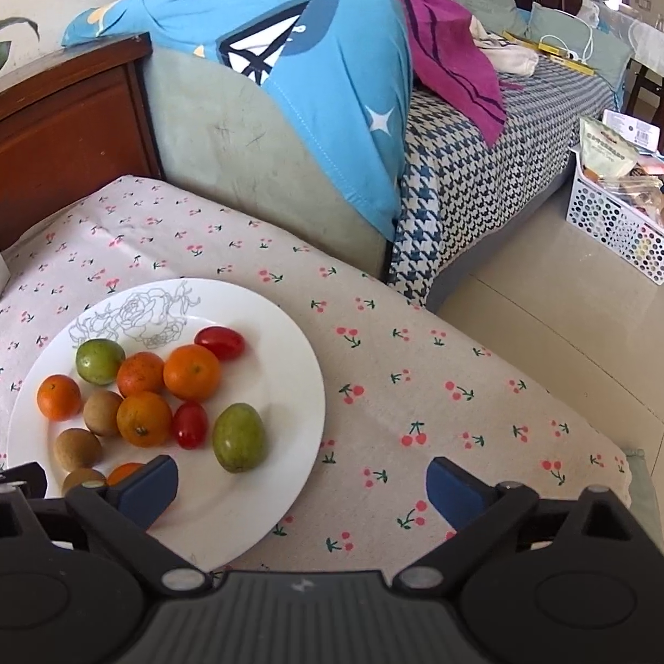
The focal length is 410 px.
Down or up in the picture: which way must the red tomato near <226, 344> go to end up at the white flower-printed plate near <220, 513>? down
Is the measured width of the green fruit near <239, 430> above 6 cm? Nope.
Which way does the white flower-printed plate near <220, 513> need to move, left or right, to be horizontally centred in the photo? right
Would the red tomato near <226, 344> have to shift to the right or to the left to be centred horizontally in the shot? right
